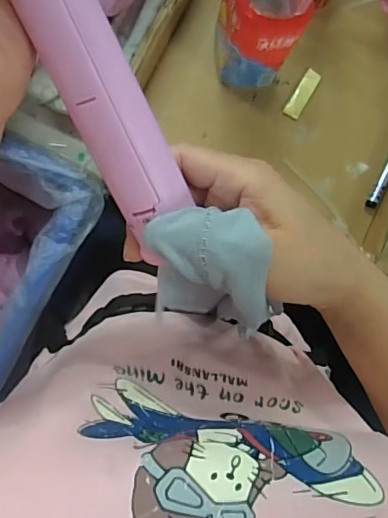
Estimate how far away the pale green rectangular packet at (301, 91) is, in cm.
62.1
